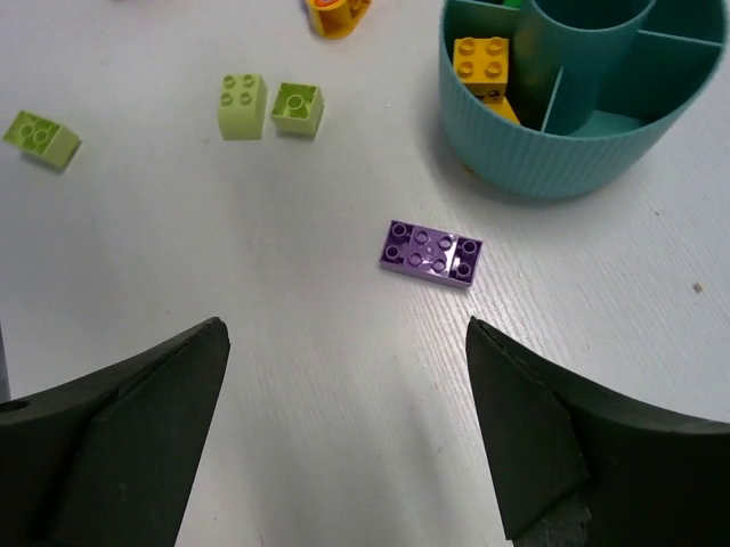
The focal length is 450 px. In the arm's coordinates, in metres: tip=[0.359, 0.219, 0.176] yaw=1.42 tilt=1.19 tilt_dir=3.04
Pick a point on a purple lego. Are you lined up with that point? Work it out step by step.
Purple lego: pixel (439, 256)
Where the gripper would land if it went straight down: (382, 373)
Error right in the image ≈ 0.041 m
Error up in the image ≈ 0.073 m
Image right, in the arm's axes = (cos(yaw), sin(yaw)) = (cos(1.42), sin(1.42)) = (0.150, 0.989)
Image up, in the arm's axes = (-sin(yaw), cos(yaw)) = (-0.989, 0.150)
Move = error right * image right + error up * image up = 0.041 * (0.150, 0.989) + 0.073 * (-0.989, 0.150) = (-0.066, 0.051) m
New position = tip + move = (0.359, 0.219) + (-0.066, 0.051) = (0.293, 0.270) m
Length of the move = sqrt((-0.066)^2 + 0.051^2) = 0.083 m
Lined up (within 0.02 m)? 0.083 >= 0.02, so no
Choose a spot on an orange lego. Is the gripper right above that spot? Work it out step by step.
Orange lego: pixel (480, 57)
Where the gripper would land if it went straight down: (382, 373)
Error right in the image ≈ 0.066 m
Error up in the image ≈ 0.176 m
Image right, in the arm's axes = (cos(yaw), sin(yaw)) = (cos(1.42), sin(1.42)) = (0.150, 0.989)
Image up, in the arm's axes = (-sin(yaw), cos(yaw)) = (-0.989, 0.150)
Move = error right * image right + error up * image up = 0.066 * (0.150, 0.989) + 0.176 * (-0.989, 0.150) = (-0.164, 0.092) m
New position = tip + move = (0.359, 0.219) + (-0.164, 0.092) = (0.195, 0.311) m
Length of the move = sqrt((-0.164)^2 + 0.092^2) = 0.188 m
Lined up (within 0.02 m)? 0.188 >= 0.02, so no
